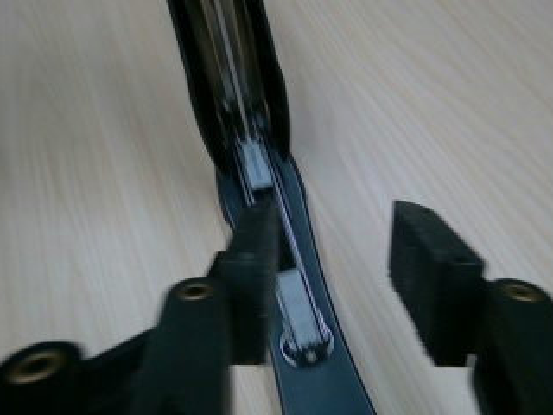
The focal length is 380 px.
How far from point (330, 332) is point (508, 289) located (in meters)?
0.14

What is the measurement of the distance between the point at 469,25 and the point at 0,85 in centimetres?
37.5

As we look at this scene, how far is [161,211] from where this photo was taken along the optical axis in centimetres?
24.8

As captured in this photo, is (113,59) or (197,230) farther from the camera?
(113,59)

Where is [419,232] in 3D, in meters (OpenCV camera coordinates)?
(0.031, 0.006, 0.081)

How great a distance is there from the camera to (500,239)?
228 millimetres

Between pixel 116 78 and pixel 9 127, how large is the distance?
81 millimetres

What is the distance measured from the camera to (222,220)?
244 mm

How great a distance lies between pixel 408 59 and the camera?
291mm

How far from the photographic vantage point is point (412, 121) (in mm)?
267

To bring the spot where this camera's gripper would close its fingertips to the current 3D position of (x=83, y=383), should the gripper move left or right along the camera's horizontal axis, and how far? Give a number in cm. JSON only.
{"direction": "left", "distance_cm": 4.7}

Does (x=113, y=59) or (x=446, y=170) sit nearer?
(x=446, y=170)

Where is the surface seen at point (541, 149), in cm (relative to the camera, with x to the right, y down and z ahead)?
(18.8, -4.1, 25.3)

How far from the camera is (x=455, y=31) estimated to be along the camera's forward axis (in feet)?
0.99

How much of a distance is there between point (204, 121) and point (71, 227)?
0.373 feet

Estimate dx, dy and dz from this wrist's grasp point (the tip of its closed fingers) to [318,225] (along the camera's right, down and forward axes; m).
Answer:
(0.011, 0.005, 0.127)

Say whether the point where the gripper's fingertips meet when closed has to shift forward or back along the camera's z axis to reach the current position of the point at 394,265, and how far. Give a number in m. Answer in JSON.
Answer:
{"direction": "back", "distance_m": 0.018}

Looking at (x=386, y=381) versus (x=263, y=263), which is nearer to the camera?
(x=263, y=263)

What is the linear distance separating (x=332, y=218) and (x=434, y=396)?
11.5 cm

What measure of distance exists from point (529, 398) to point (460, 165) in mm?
229

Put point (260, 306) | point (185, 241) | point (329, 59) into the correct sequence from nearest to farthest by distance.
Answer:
point (260, 306) < point (185, 241) < point (329, 59)

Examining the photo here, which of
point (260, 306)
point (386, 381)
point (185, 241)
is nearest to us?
point (260, 306)

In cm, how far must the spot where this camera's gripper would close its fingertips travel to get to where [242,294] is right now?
4.4

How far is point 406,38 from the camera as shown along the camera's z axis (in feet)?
0.99

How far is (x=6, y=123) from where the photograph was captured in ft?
0.93

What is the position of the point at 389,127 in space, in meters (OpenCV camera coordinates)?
(0.082, -0.058, 0.266)

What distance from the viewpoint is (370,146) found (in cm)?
26.1
